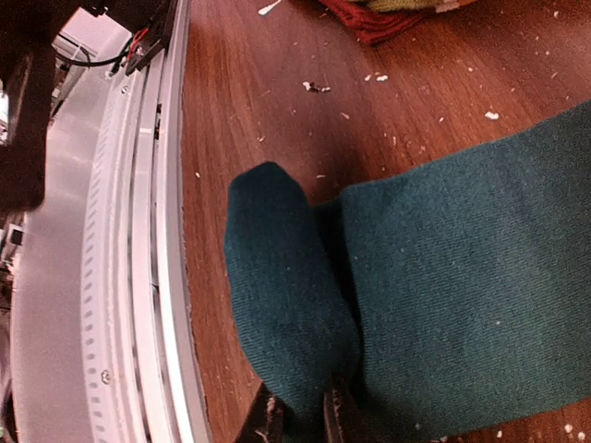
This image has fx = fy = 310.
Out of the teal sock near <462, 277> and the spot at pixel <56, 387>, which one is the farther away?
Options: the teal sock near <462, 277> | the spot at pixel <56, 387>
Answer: the spot at pixel <56, 387>
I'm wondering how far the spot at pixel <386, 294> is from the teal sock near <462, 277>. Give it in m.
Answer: 0.022 meters
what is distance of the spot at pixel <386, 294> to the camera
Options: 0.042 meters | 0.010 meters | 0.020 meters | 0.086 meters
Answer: 0.086 meters
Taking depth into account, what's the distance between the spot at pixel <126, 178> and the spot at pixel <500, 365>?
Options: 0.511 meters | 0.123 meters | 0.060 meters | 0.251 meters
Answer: 0.251 meters
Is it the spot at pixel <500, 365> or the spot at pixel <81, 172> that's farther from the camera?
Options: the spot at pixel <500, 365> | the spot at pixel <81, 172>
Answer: the spot at pixel <81, 172>
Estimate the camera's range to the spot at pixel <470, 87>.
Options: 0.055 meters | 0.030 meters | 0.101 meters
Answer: 0.101 meters
